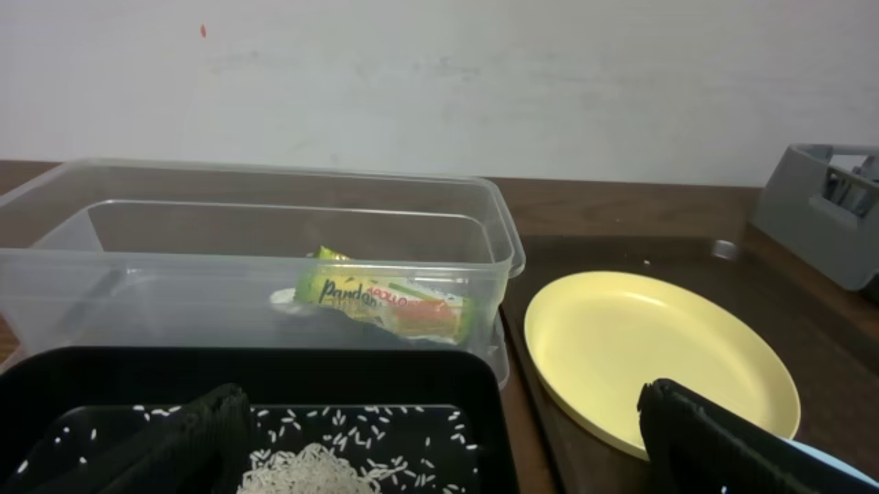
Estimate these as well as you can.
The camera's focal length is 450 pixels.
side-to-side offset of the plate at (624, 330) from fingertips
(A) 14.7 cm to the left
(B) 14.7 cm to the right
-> B
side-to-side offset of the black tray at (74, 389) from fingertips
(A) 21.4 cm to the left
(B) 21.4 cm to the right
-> A
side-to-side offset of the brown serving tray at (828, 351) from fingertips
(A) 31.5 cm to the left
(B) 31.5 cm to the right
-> B
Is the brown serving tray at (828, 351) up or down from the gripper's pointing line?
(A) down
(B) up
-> A
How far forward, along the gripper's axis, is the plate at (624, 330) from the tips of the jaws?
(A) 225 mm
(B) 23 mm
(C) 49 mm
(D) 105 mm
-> A
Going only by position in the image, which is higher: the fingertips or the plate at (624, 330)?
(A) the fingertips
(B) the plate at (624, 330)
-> B
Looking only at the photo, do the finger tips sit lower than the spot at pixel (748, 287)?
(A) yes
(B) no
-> A
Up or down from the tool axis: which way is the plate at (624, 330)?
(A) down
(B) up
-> A
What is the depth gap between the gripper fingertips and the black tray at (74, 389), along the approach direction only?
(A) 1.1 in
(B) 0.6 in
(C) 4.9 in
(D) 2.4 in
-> C
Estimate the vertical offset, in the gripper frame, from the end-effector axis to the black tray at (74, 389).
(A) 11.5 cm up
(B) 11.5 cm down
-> B
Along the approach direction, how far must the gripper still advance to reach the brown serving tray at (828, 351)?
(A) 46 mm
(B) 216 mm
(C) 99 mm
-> B
